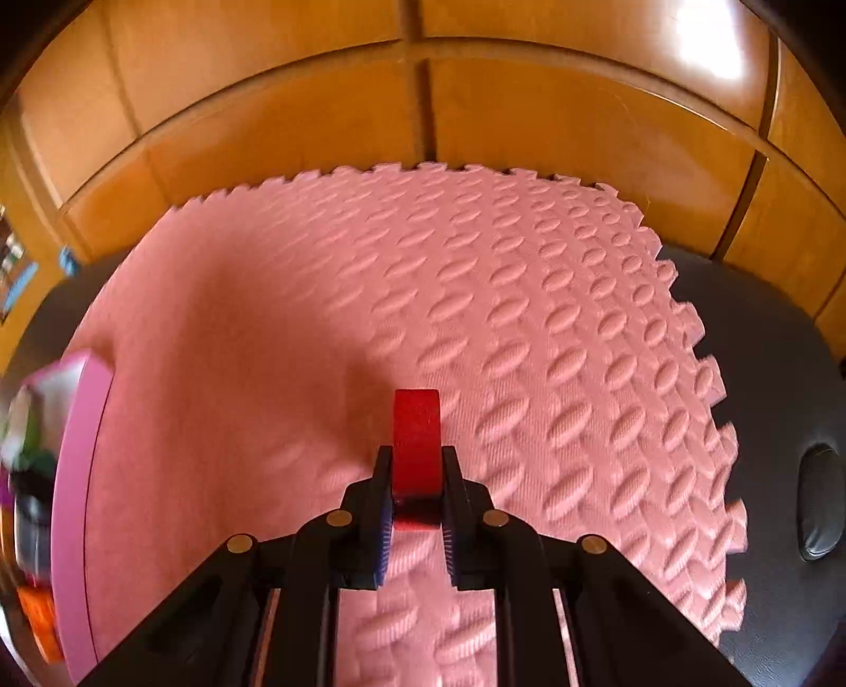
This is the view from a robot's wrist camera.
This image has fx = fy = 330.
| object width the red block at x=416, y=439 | 1.6 centimeters |
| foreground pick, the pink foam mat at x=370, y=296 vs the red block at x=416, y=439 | the red block |
